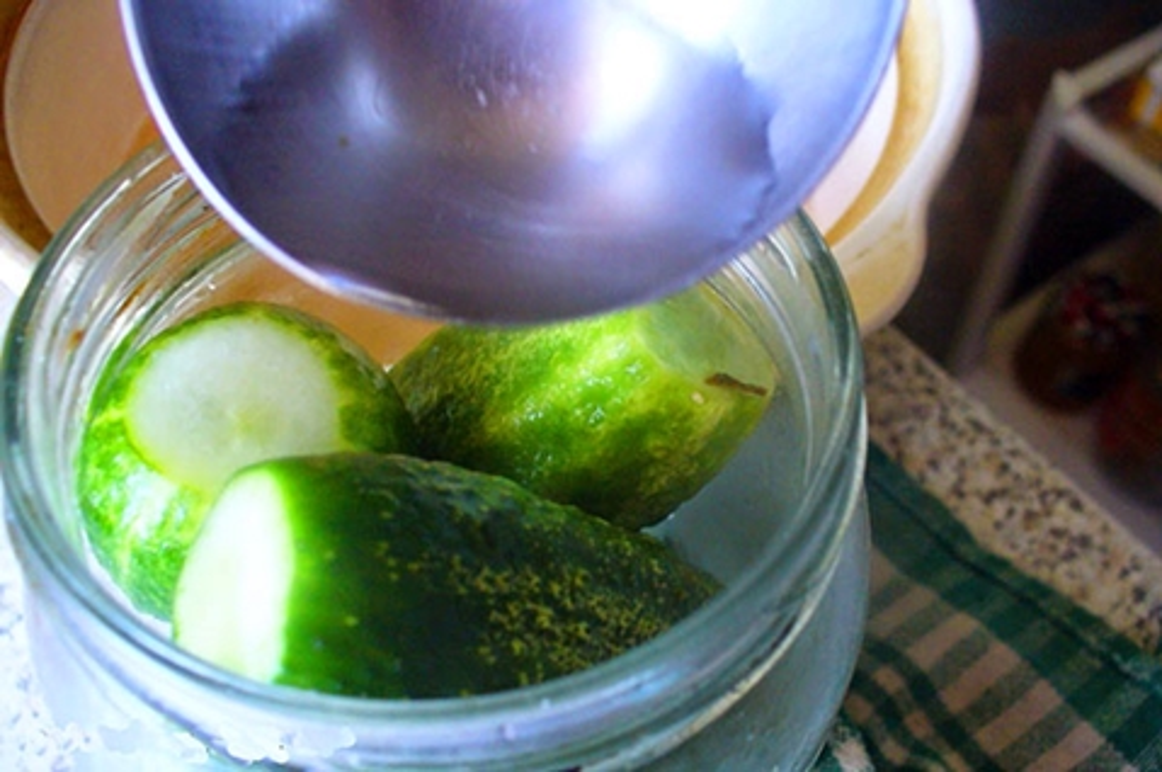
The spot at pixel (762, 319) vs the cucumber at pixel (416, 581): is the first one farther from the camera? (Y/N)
Y.
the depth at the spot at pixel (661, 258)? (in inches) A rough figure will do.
10
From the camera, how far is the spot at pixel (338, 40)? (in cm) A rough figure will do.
28
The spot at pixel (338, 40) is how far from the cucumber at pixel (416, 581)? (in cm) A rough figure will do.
8
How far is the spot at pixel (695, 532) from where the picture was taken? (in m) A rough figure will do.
0.31
